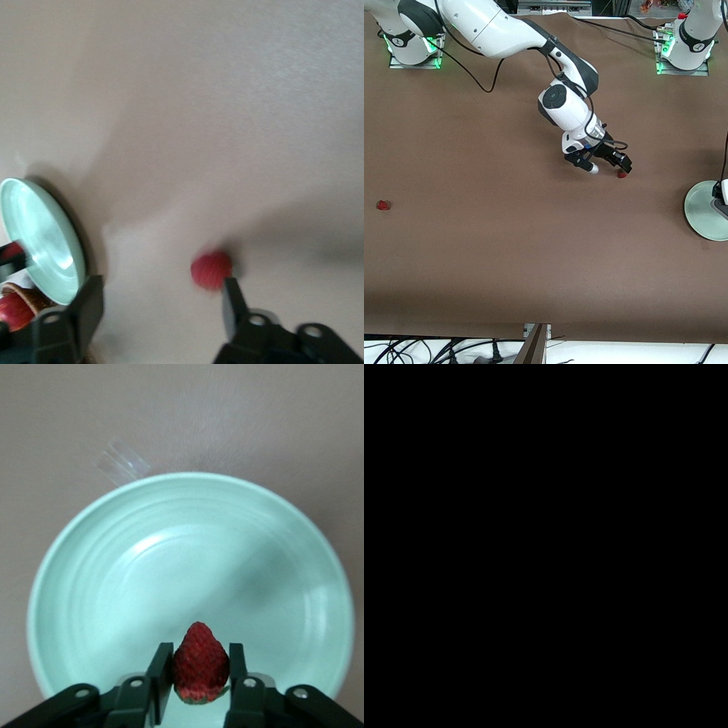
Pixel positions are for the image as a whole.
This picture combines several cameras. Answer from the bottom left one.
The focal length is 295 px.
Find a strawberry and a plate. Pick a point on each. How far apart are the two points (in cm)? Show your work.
Strawberry: at (199, 661), depth ≈ 14.0 cm
Plate: at (87, 561), depth ≈ 17.9 cm
Gap in the image plane ≈ 8.5 cm
Depth gap = 17.9 - 14.0 = 3.9 cm
Straight-line distance = sqrt(gap in the image plane^2 + depth gap^2) = sqrt(8.5^2 + 3.9^2) = 9.4 cm
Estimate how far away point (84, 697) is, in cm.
10.6
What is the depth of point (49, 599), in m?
0.172
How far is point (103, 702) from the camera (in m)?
0.111
